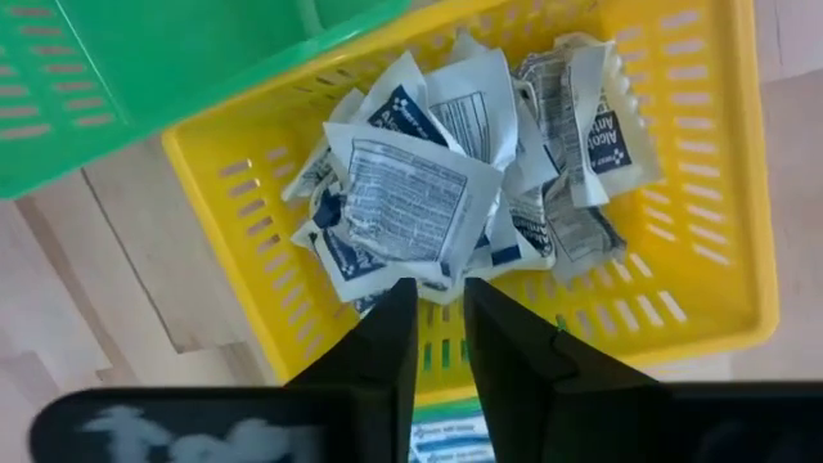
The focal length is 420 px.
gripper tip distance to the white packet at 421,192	1.3 in
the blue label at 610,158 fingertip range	2.9 in
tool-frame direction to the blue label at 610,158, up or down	up
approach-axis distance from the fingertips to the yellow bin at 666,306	1.0 in
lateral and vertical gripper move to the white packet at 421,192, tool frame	left 0.3 in, up 0.9 in
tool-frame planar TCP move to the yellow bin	right 3.0 in, down 0.7 in
